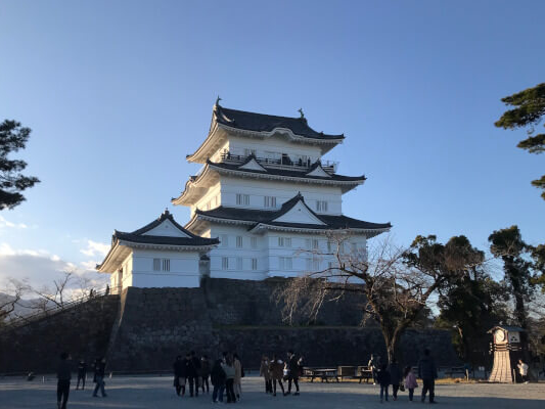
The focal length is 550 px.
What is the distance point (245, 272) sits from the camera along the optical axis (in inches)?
1429

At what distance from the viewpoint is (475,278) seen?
116ft

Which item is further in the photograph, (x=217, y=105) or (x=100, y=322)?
(x=217, y=105)

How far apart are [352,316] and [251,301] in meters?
6.87

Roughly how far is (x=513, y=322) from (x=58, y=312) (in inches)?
1143

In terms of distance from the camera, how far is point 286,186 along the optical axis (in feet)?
133

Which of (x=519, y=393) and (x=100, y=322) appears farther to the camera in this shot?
(x=100, y=322)

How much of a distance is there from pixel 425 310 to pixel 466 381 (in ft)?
50.2

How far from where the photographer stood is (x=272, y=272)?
3569 centimetres

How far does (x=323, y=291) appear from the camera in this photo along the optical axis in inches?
868

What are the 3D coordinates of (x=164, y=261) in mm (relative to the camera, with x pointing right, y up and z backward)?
(-6229, -3260, -31749)

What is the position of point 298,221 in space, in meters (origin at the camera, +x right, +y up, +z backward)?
(1.70, -1.12, -36.88)

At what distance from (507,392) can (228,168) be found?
977 inches

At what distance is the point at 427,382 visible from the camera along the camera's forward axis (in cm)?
1450

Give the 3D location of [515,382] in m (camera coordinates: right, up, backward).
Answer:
(8.98, -6.58, -20.60)

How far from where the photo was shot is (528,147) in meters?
18.3

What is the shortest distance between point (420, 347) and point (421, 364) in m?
20.3

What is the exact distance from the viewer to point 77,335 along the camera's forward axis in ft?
97.9

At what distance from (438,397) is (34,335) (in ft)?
69.7

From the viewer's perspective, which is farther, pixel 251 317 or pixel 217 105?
pixel 217 105

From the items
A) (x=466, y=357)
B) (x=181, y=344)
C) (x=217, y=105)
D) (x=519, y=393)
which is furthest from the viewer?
(x=217, y=105)

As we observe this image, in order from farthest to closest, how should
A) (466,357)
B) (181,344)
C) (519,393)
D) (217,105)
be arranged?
(217,105) > (466,357) > (181,344) > (519,393)

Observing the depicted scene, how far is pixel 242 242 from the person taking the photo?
3685 cm
